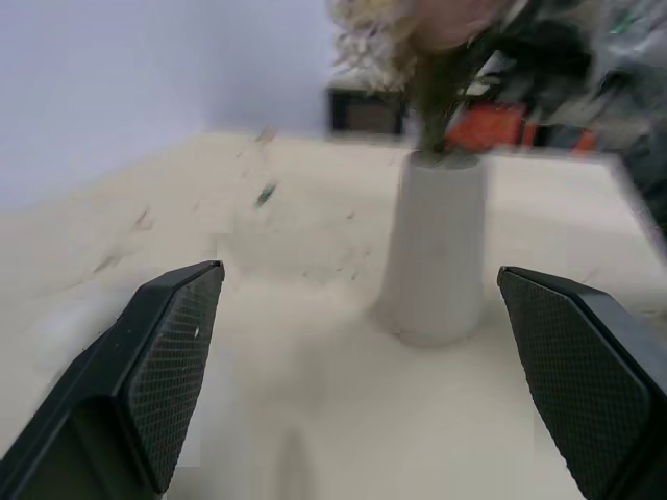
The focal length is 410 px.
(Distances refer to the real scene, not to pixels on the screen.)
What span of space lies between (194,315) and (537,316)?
0.230 feet

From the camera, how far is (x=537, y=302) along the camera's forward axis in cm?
8.5

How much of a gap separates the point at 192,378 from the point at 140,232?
0.485 metres

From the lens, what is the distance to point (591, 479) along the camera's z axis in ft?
0.218

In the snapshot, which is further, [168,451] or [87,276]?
[87,276]

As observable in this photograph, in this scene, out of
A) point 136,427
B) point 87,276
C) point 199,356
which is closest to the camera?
point 136,427

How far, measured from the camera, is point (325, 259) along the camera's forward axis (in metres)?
0.434

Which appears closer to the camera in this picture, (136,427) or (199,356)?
(136,427)

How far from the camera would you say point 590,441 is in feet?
0.220

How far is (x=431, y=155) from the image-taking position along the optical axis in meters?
0.274

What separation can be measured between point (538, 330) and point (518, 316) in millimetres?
10

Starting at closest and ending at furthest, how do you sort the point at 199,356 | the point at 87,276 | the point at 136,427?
the point at 136,427 → the point at 199,356 → the point at 87,276

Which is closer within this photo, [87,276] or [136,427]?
[136,427]

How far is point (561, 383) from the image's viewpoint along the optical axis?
75 millimetres

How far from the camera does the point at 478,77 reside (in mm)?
223

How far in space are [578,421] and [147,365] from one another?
0.236 ft

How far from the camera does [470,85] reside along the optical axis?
22.7 cm

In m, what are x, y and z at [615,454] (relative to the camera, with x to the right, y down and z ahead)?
(0.043, 0.031, 0.061)

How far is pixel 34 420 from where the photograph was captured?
0.054 m

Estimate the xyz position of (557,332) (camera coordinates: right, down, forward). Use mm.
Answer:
(42, 15, 77)

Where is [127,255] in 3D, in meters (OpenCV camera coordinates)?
(-0.233, 0.005, 0.463)

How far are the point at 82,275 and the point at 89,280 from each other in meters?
0.016

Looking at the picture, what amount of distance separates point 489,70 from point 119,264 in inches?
16.01
